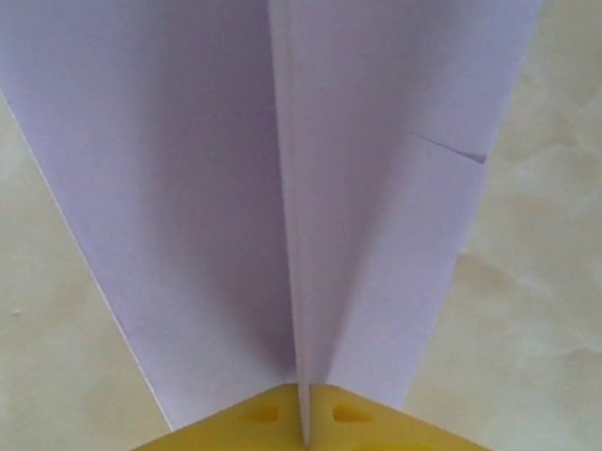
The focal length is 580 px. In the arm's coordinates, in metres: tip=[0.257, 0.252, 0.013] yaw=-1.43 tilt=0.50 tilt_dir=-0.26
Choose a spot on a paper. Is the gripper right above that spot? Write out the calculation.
Paper: pixel (255, 47)
Spot straight below the gripper: (294, 402)
Error right in the image ≈ -0.008 m
Error up in the image ≈ 0.061 m
Image right, in the arm's axes = (cos(yaw), sin(yaw)) = (cos(-1.43), sin(-1.43)) = (0.140, -0.990)
Image up, in the arm's axes = (-sin(yaw), cos(yaw)) = (0.990, 0.140)
Move = error right × image right + error up × image up = -0.008 × (0.140, -0.990) + 0.061 × (0.990, 0.140) = (0.059, 0.016) m
New position = tip + move = (0.257, 0.252) + (0.059, 0.016) = (0.316, 0.268) m
Length of the move = √(0.059² + 0.016²) = 0.061 m
Lined up (within 0.02 m)? 0.061 ≥ 0.02, so no
